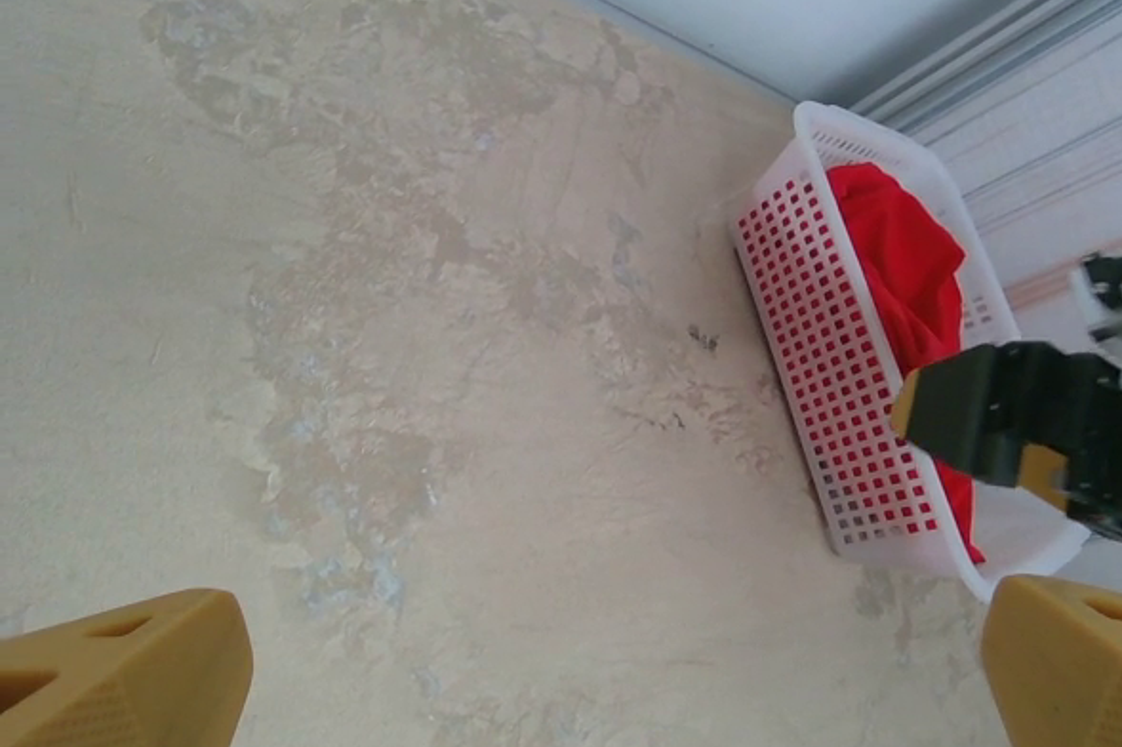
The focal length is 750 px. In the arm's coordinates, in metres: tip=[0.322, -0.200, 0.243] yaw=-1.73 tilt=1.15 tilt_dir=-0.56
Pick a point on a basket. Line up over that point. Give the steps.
Basket: pixel (839, 368)
Where the gripper would land: (149, 718)
Offset right in the image ≈ 0.339 m
Offset up in the image ≈ 0.228 m
Image right, in the arm's axes = (cos(yaw), sin(yaw)) = (cos(-1.73), sin(-1.73)) = (-0.159, -0.987)
Image up, in the arm's axes = (-sin(yaw), cos(yaw)) = (0.987, -0.159)
Move = offset right × image right + offset up × image up = 0.339 × (-0.159, -0.987) + 0.228 × (0.987, -0.159) = (0.171, -0.371) m
Goal = tip + move = (0.322, -0.200) + (0.171, -0.371) = (0.493, -0.571) m
Distance to move = √(0.171² + (-0.371)²) = 0.409 m
Lined up before the move (within 0.02 m)? 0.409 ≥ 0.02, so no
